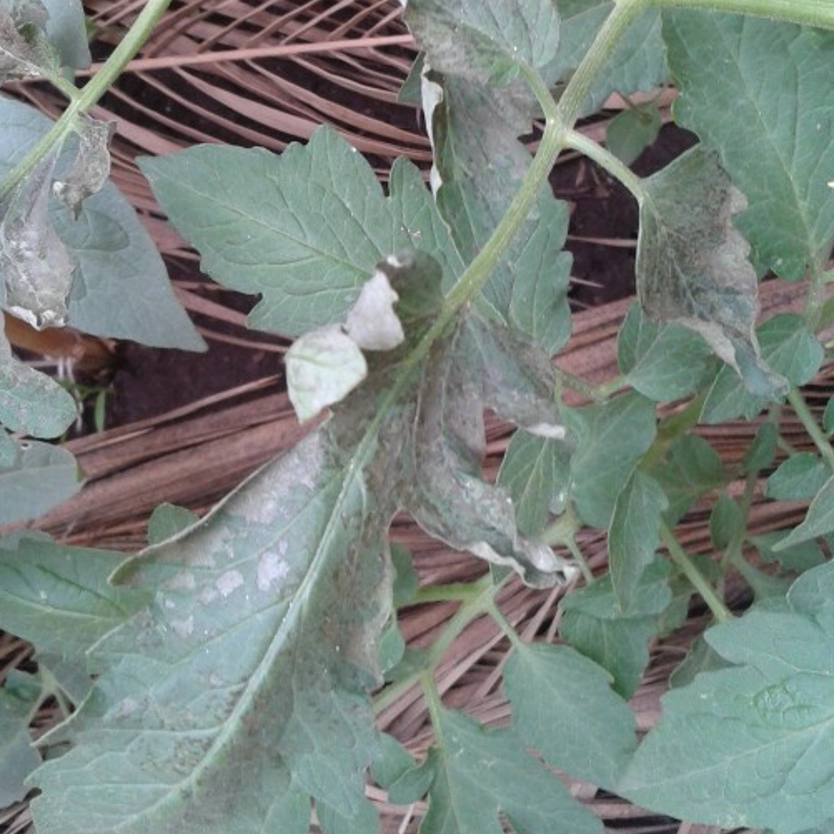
Q: Ignore everything else; how wide is the small leaflet at (703, 263)?
A: Close to 19 mm.
Q: How far are the green leaf at (267, 625) and the small leaflet at (703, 263) from each other?
A: Best guess: 90 mm.
Q: Estimate how far from the lens the green leaf at (267, 625) is.
A: Somewhere near 261 mm.
